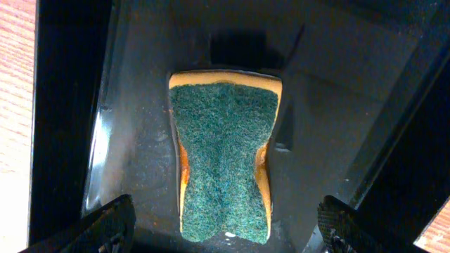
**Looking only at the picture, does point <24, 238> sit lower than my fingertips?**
yes

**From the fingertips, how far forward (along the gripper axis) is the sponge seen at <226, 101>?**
approximately 3.1 cm

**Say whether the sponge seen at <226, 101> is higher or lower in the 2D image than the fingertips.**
higher

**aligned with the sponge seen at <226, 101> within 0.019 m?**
no

